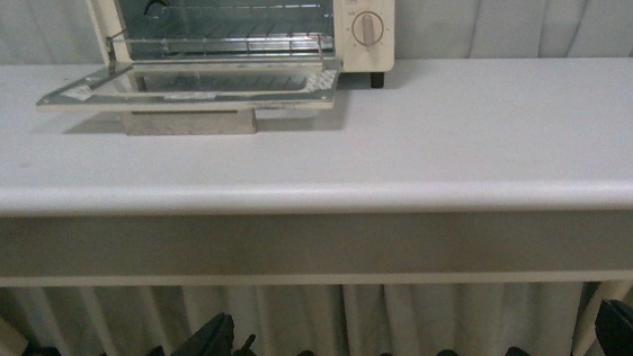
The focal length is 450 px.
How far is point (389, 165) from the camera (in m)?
0.381
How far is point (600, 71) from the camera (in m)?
0.684
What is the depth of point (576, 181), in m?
0.385
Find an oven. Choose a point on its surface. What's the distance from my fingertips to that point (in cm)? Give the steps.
Where the fingertips would meet: pixel (396, 315), depth ≈ 10.0 cm
Oven: pixel (360, 0), depth ≈ 51.8 cm
Ahead = object depth − fingertip depth = 51.8 − 10.0 = 41.8 cm
Right of the fingertips ≈ -0.8 cm
Down from the fingertips ≈ -27.1 cm
Straight-line distance = √(ahead² + right² + down²) = √(41.8² + (-0.8)² + (-27.1)²) = 49.8 cm
